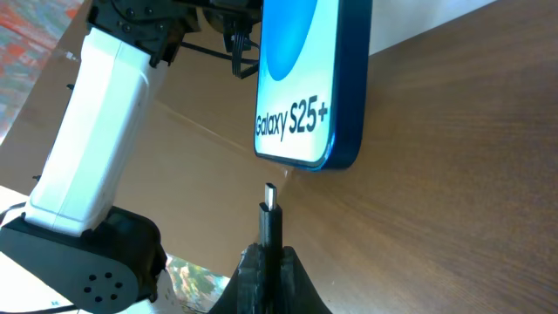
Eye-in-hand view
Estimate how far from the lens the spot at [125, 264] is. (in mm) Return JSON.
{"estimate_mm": 256}

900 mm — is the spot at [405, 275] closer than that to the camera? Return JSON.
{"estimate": true}

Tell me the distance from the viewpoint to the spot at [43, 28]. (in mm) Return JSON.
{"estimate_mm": 1813}

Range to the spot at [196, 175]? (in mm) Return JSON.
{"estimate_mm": 856}

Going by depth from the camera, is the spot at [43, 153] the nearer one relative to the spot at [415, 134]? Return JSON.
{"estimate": false}

